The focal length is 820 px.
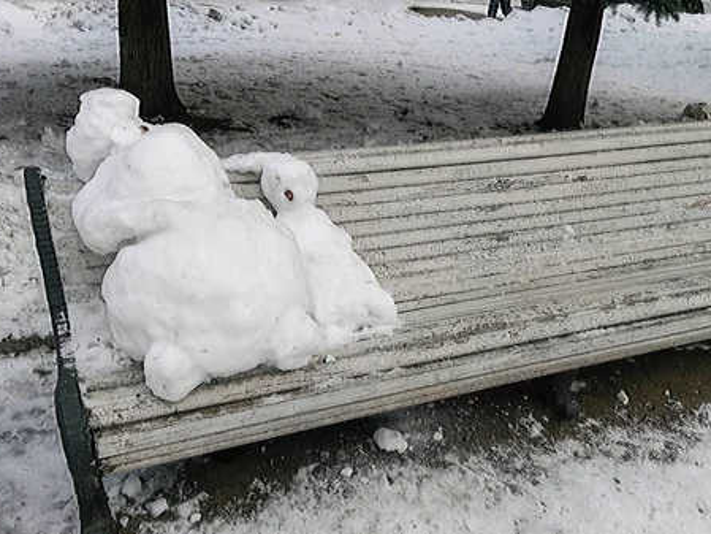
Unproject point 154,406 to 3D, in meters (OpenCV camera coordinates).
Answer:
(-0.55, 0.38, 2.28)

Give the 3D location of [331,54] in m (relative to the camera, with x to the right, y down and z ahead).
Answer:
(-0.25, -2.24, 8.65)

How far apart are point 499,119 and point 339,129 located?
4.98 feet

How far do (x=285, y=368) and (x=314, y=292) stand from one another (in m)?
0.36

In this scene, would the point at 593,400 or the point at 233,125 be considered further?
the point at 233,125

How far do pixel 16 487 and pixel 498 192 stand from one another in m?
2.09

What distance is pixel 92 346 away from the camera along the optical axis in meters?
2.48

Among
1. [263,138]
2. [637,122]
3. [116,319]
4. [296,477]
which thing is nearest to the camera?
[116,319]

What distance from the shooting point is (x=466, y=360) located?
267cm

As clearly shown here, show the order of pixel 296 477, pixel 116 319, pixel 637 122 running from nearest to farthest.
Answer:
pixel 116 319 → pixel 296 477 → pixel 637 122

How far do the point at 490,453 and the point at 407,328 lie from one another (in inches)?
23.5

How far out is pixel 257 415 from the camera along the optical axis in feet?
7.76

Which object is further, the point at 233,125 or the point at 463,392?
the point at 233,125

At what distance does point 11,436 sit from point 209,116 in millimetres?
3484

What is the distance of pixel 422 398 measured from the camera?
263cm

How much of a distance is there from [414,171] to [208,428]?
56.1 inches

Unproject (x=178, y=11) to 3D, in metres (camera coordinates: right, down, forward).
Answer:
(-2.04, -2.94, 9.53)

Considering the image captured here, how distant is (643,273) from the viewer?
339 cm

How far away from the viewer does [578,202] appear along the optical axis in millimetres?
3529

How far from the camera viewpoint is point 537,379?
3336 mm

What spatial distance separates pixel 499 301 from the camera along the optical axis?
303 centimetres

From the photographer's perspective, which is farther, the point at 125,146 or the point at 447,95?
the point at 447,95

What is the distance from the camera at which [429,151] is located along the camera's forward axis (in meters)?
3.31
